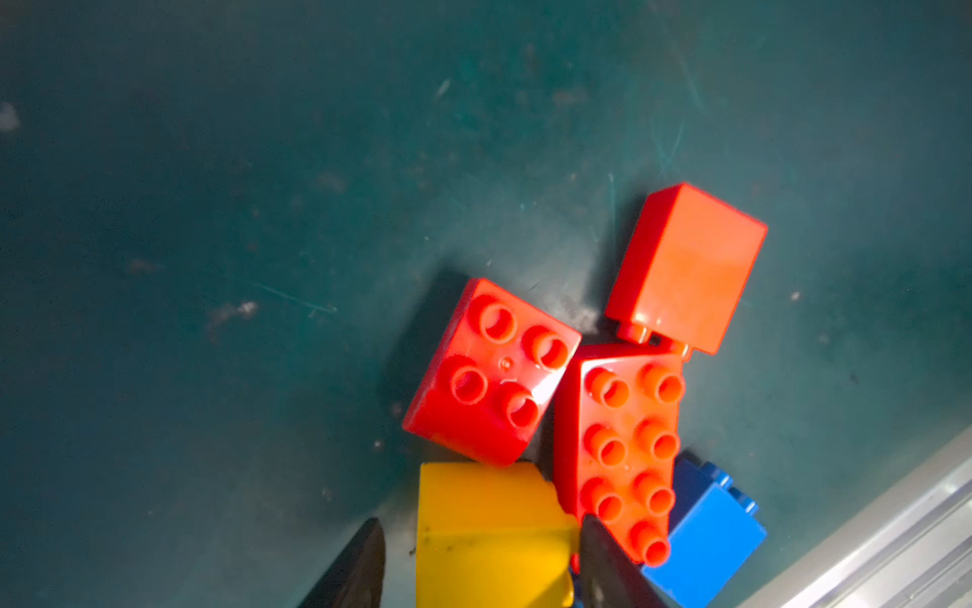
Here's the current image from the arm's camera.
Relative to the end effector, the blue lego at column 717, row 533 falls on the right.
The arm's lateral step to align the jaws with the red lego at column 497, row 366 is 0.4cm to the right.
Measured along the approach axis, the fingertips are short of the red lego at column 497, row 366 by 1.2cm.
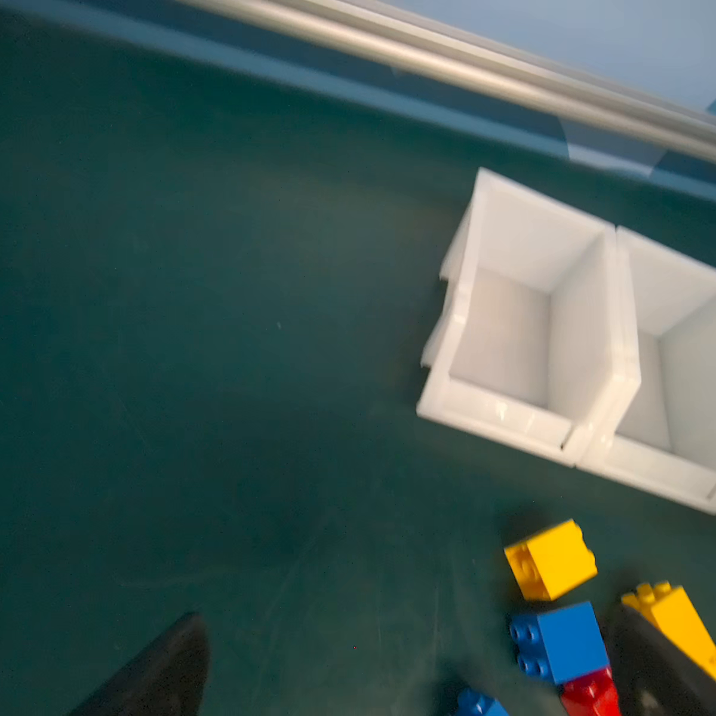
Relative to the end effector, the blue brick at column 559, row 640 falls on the right.
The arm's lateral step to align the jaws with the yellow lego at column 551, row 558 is 8.7cm to the right.
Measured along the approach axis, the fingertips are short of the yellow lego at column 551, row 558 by 10.7cm.
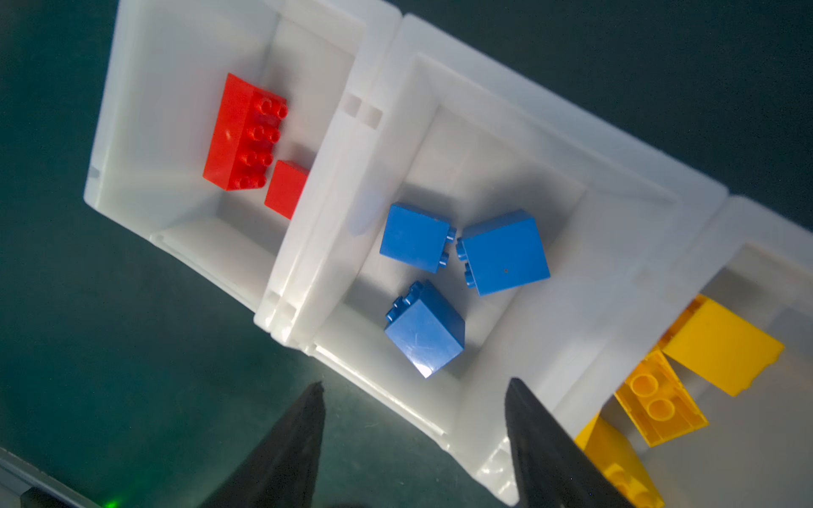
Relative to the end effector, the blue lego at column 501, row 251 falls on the right.
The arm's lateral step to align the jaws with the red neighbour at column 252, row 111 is 9.6cm to the left.
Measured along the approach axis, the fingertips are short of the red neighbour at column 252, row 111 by 12.8cm.
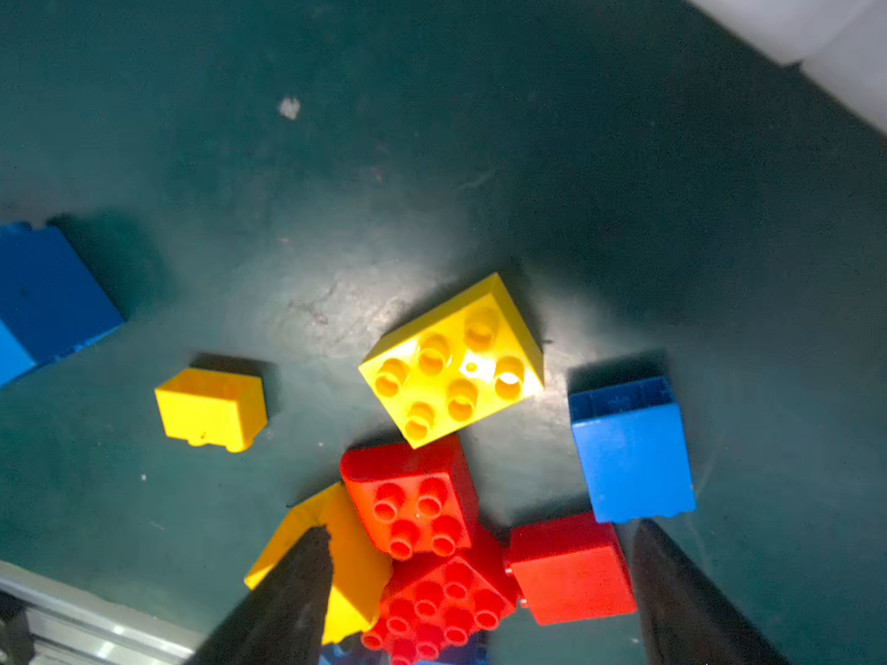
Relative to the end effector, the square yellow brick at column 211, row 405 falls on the left.
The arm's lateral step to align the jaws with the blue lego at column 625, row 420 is 4.8cm to the right.
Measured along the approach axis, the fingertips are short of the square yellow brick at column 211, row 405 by 5.5cm.
